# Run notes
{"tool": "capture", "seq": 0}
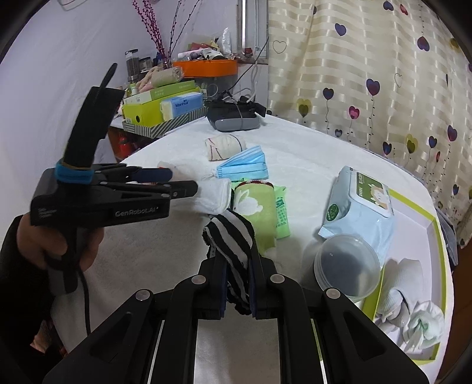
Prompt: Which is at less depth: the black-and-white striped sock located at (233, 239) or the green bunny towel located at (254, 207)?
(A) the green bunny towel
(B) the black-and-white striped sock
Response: B

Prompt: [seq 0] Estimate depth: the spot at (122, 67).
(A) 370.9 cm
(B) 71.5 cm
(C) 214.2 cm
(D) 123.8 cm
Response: B

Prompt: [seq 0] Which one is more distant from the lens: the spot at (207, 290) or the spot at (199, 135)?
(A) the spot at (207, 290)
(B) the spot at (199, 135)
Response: B

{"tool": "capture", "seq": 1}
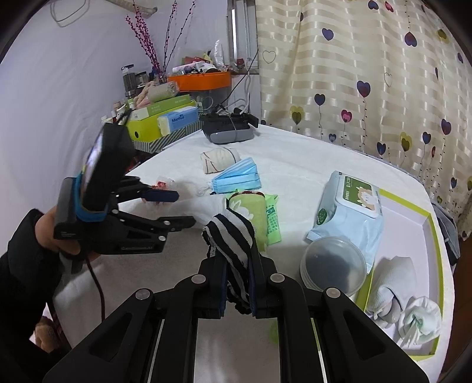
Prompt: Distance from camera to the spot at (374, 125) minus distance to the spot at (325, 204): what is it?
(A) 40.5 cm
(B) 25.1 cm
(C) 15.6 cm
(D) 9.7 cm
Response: B

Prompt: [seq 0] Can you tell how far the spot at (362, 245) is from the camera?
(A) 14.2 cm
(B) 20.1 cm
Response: A

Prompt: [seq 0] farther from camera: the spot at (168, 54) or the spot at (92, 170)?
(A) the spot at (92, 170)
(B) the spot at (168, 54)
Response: B

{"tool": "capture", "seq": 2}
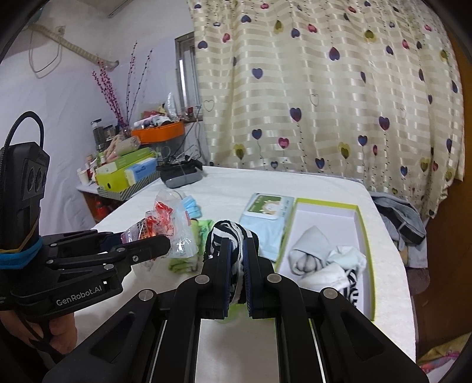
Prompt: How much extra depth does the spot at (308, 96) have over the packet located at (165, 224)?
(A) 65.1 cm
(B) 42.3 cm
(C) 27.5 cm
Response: B

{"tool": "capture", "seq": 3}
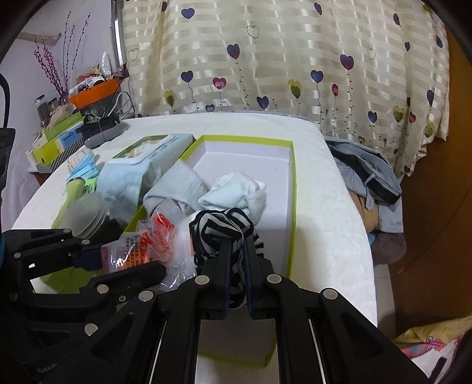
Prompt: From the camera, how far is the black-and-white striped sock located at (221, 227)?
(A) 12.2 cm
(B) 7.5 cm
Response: A

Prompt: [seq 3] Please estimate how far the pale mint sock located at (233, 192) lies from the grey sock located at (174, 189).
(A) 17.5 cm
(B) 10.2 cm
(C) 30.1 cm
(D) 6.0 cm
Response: D

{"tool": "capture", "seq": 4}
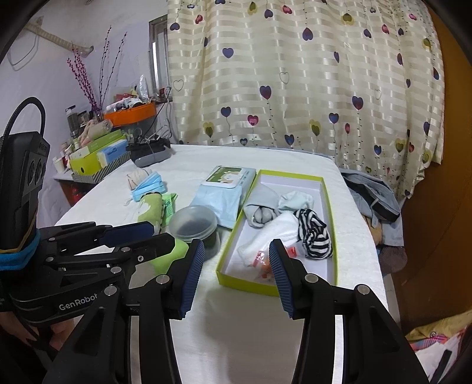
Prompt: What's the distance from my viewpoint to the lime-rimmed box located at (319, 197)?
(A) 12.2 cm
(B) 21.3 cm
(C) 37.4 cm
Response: C

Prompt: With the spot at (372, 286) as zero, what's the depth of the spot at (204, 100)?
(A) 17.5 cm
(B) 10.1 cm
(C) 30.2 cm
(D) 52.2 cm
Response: D

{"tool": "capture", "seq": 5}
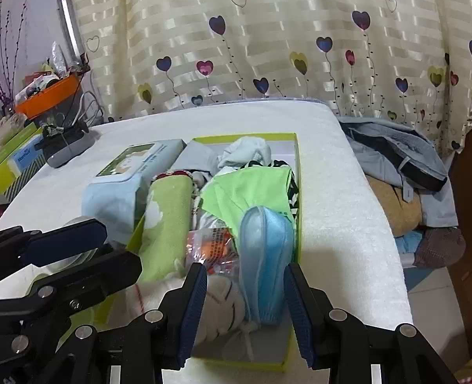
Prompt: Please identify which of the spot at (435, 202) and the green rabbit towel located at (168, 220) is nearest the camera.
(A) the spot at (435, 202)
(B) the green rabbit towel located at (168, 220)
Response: B

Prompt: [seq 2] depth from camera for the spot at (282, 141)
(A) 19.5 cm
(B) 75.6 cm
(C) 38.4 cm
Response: B

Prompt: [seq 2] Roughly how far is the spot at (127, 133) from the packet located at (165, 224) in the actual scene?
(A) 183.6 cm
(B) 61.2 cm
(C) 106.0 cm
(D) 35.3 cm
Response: C

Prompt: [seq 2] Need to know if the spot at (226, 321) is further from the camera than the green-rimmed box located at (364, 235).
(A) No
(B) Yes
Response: A

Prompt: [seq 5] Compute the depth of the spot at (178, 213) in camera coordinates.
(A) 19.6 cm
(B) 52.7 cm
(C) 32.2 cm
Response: A

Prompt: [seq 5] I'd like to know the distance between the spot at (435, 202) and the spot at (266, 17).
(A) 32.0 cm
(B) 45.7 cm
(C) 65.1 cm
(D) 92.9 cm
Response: C

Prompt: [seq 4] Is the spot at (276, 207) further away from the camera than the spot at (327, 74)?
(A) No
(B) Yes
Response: A

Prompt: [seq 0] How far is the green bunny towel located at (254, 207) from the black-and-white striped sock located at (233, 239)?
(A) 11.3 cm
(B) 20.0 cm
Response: A

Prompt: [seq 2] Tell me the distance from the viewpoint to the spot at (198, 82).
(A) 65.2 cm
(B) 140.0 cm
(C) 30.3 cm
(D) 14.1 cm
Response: A

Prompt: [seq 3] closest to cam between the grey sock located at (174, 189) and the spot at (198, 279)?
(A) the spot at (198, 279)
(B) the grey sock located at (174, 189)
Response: A

